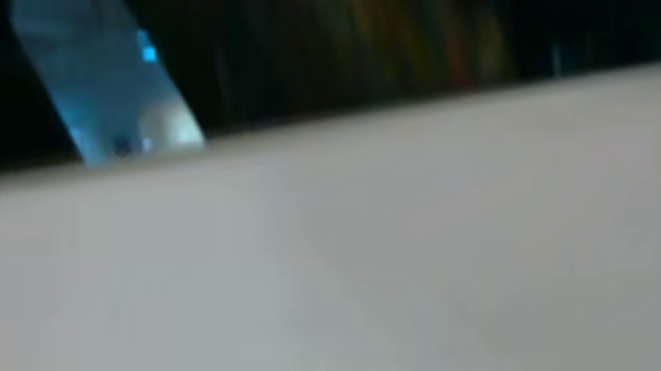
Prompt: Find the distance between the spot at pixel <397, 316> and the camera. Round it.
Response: About 26 inches.

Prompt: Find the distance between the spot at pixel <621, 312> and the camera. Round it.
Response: About 22 inches.

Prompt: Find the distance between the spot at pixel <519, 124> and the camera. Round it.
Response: About 23 inches.

